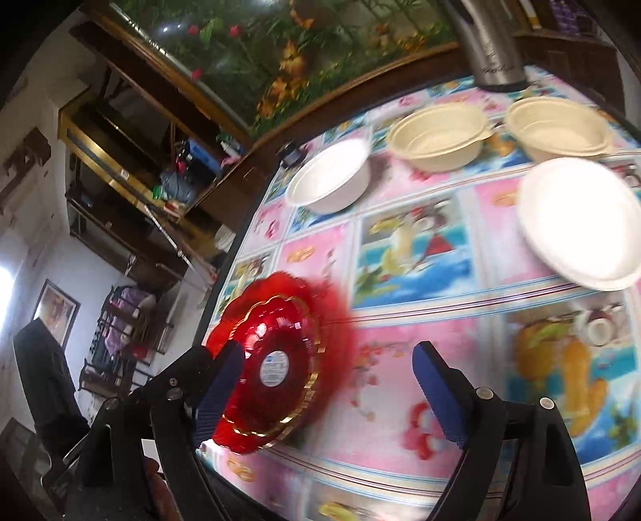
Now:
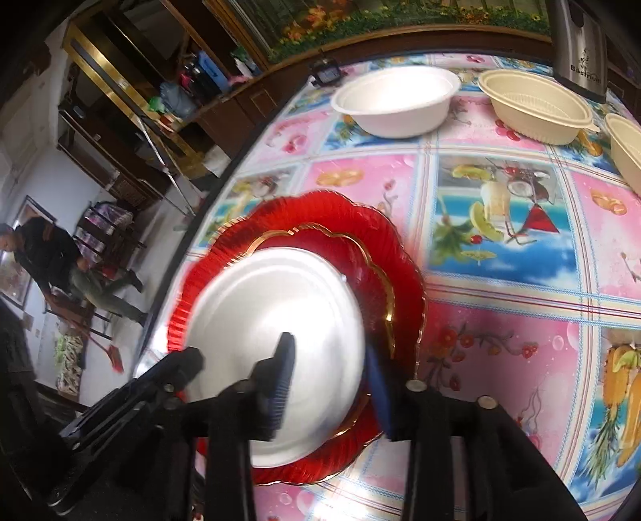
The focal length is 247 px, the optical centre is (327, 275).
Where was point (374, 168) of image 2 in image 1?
[322, 241]
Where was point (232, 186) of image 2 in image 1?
[233, 270]
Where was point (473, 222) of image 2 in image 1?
[383, 266]
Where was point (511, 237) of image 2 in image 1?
[411, 268]
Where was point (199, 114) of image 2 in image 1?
[199, 198]
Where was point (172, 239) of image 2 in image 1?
[196, 317]
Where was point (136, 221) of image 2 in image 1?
[159, 302]
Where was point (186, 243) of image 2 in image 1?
[207, 319]
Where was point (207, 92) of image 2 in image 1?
[203, 176]
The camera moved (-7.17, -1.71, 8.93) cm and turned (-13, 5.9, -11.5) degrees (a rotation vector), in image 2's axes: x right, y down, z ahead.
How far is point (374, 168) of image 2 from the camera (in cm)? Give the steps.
Same point in image 1: (322, 241)
Lens distortion: too large to triangulate
Depth by eye ≈ 23.0 cm
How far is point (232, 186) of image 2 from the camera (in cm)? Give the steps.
Same point in image 1: (233, 270)
Lens distortion: too large to triangulate
Depth by eye ≈ 34.3 cm
